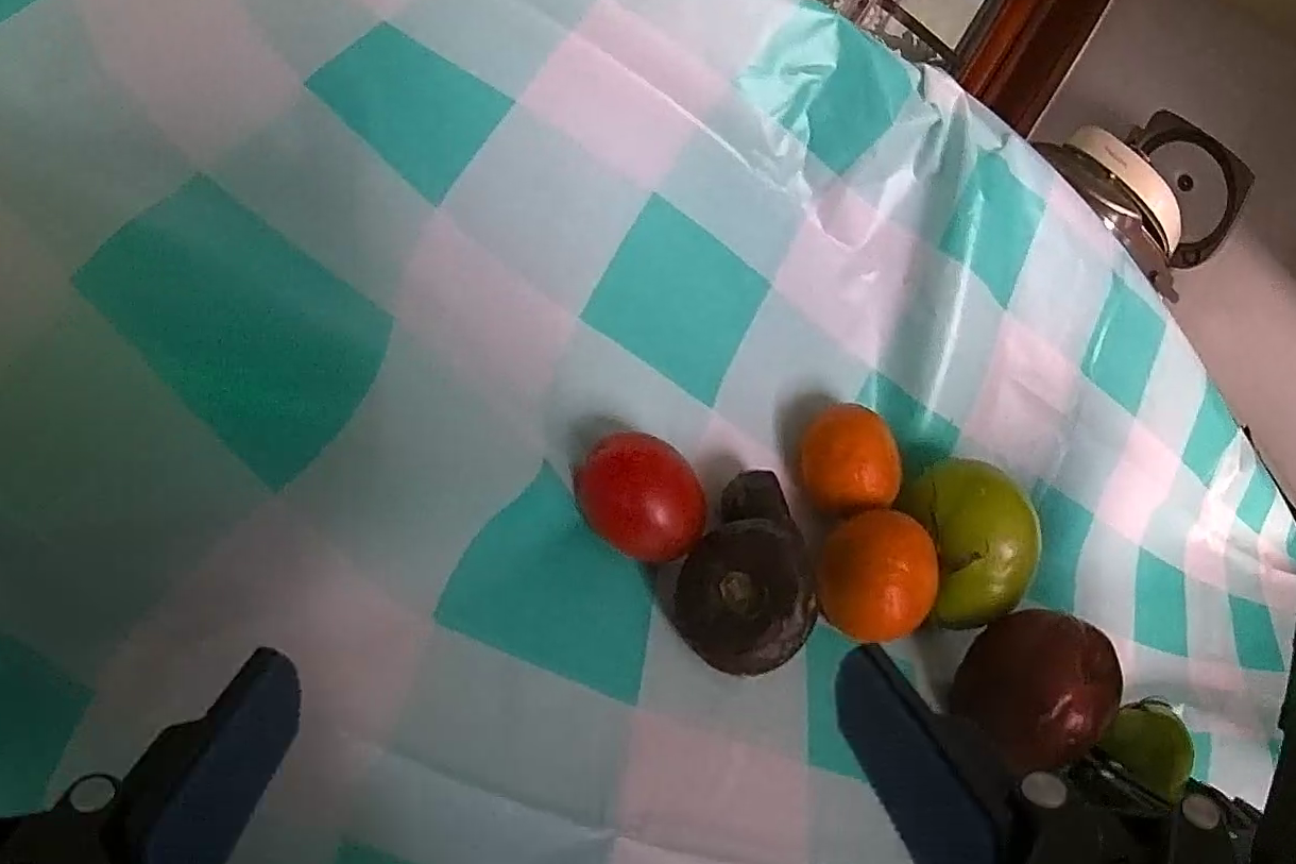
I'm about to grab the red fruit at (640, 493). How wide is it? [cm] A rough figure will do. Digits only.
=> 4
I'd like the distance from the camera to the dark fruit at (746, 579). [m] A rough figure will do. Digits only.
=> 0.17
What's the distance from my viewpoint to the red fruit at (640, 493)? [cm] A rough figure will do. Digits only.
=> 18
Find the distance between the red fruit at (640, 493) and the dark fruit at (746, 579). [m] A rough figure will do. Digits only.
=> 0.04
